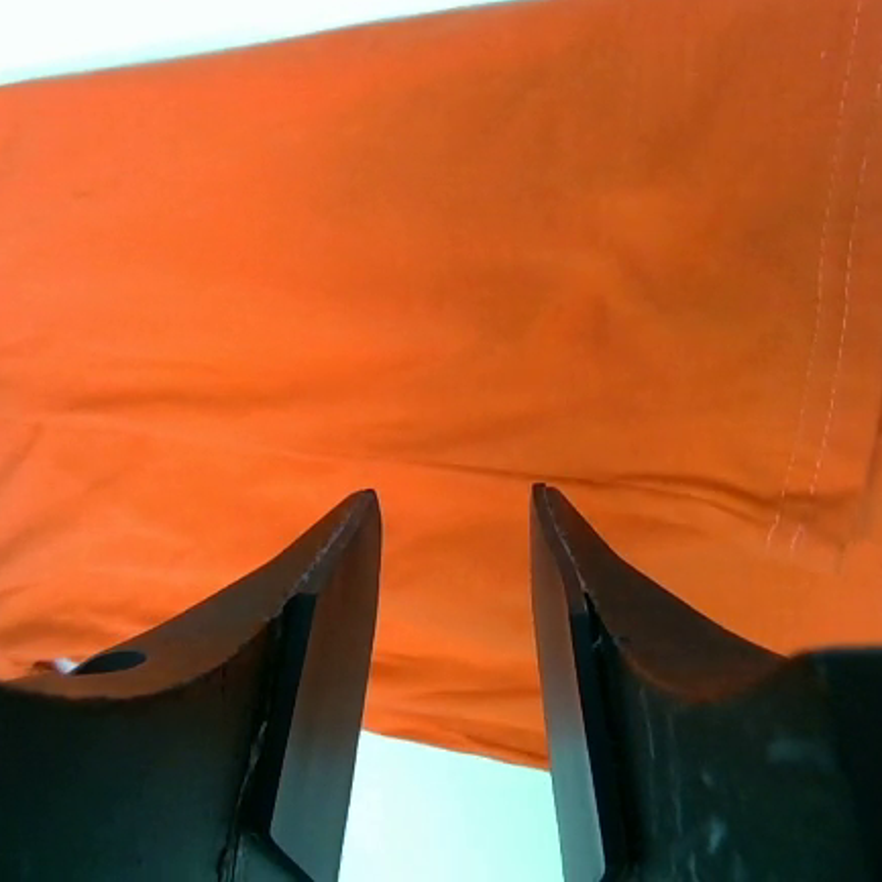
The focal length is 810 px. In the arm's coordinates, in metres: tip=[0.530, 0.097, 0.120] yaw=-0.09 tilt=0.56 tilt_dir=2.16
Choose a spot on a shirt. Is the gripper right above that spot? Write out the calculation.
Shirt: at (642, 251)
Where the gripper would land: (581, 336)
Error right in the picture ~ 0.015 m
Error up in the picture ~ 0.025 m
Picture right, in the arm's axes = (cos(yaw), sin(yaw)) = (cos(-0.09), sin(-0.09)) = (0.996, -0.090)
Picture up, in the arm's axes = (-sin(yaw), cos(yaw)) = (0.090, 0.996)
Move = error right * picture right + error up * picture up = 0.015 * (0.996, -0.090) + 0.025 * (0.090, 0.996) = (0.017, 0.024) m
Goal = tip + move = (0.530, 0.097) + (0.017, 0.024) = (0.547, 0.121) m
Distance to move = sqrt(0.017**2 + 0.024**2) = 0.029 m
Lined up (within 0.02 m)? 0.029 >= 0.02, so no
